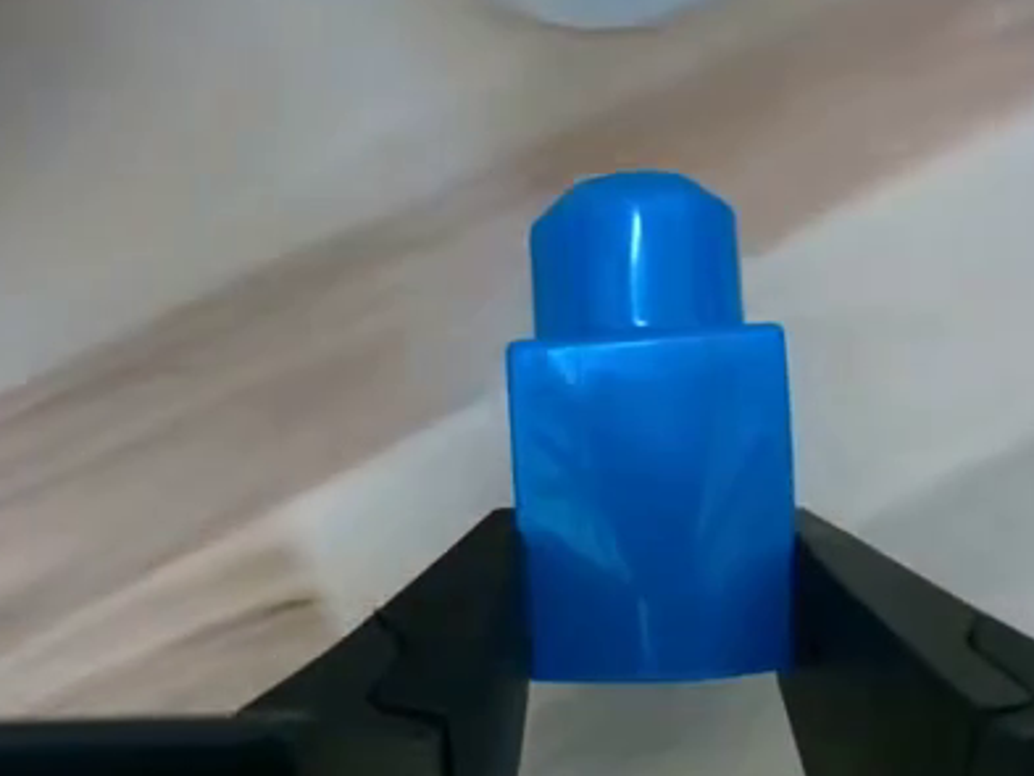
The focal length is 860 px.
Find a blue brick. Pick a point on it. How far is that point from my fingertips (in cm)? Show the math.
Where the fingertips would meet: pixel (658, 552), depth ≈ 11.0 cm
Blue brick: pixel (648, 459), depth ≈ 9.0 cm
Forward = object depth - fingertip depth = 9.0 - 11.0 = -2.0 cm
Right of the fingertips ≈ -0.3 cm
Down from the fingertips ≈ -1.3 cm
Total distance = sqrt(forward^2 + right^2 + down^2) = sqrt((-2.0)^2 + (-0.3)^2 + (-1.3)^2) = 2.4 cm
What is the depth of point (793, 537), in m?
0.094
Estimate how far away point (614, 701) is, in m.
0.124
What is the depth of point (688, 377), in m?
0.090
